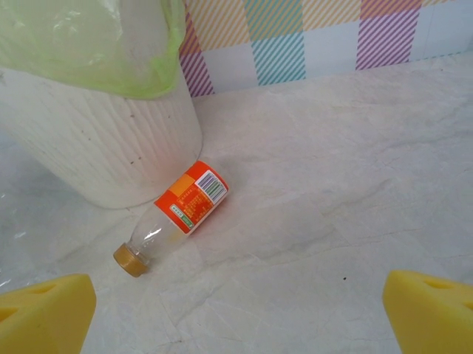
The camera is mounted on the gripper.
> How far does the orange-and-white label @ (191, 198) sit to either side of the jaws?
2.0 in to the left
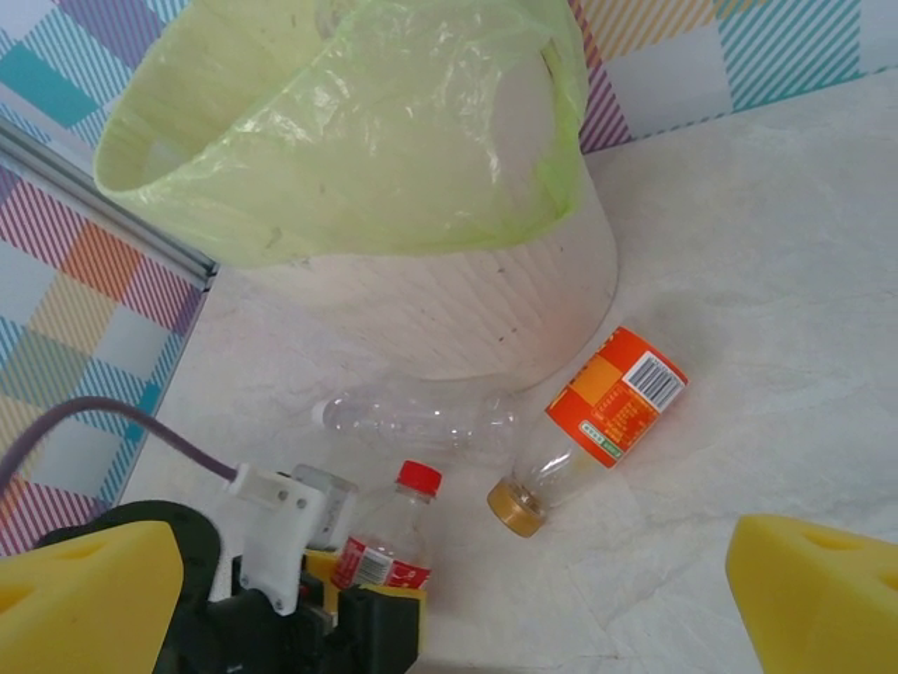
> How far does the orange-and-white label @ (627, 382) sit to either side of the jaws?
4.4 in to the right
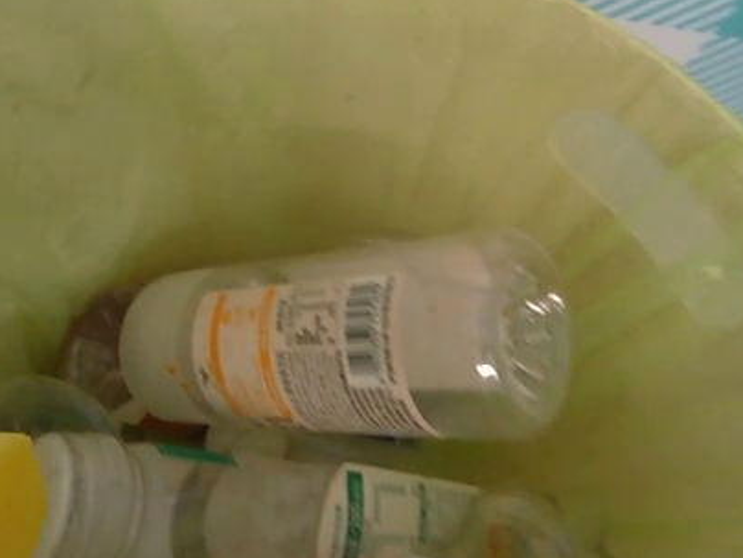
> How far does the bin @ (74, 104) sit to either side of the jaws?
3.7 in to the left
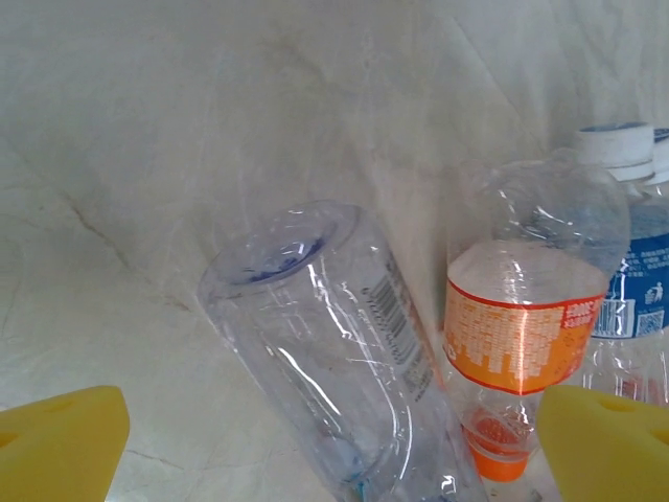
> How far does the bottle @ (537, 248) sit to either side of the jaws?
2.9 in to the right
